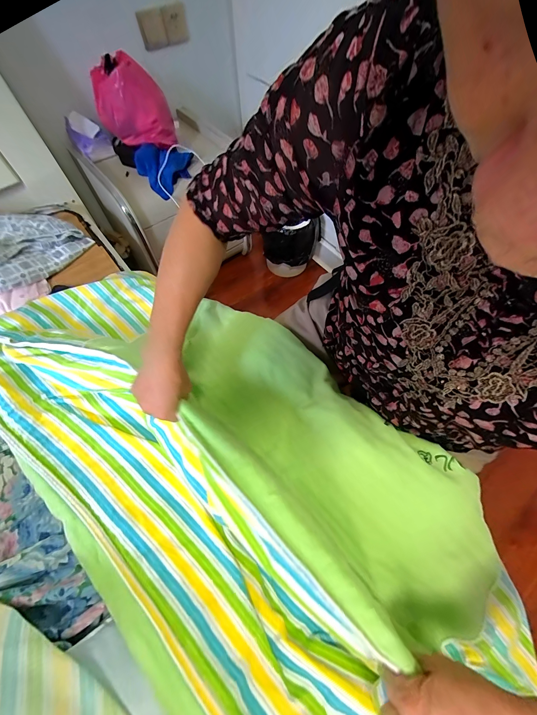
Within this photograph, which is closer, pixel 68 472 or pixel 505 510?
pixel 68 472

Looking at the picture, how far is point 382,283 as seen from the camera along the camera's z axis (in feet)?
0.841

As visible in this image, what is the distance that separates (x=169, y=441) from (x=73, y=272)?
603 mm

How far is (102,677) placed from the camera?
330 millimetres

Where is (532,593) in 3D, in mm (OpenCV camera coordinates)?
(730, 652, 763)

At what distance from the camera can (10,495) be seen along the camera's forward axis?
505 millimetres

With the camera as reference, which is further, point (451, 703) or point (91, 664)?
point (91, 664)

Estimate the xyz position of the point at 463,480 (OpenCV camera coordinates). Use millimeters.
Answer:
(277, 175, 392)

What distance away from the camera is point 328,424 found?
451mm

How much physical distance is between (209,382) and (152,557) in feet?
0.936

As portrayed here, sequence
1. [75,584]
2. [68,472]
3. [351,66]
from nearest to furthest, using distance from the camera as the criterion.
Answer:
1. [351,66]
2. [75,584]
3. [68,472]

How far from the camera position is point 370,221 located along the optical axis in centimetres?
22.5

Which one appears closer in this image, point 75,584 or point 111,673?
point 111,673

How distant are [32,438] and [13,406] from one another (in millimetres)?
89

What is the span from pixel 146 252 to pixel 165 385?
2.807ft

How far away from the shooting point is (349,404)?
0.451m

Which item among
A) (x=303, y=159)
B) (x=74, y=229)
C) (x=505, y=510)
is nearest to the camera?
(x=303, y=159)

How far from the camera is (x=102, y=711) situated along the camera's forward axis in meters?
0.311

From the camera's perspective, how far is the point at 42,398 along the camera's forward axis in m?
0.572

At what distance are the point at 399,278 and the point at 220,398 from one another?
1.212 feet

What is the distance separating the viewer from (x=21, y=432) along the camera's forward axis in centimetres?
52.0

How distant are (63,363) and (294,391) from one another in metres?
0.428

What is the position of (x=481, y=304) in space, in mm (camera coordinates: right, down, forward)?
(175, -44, 226)
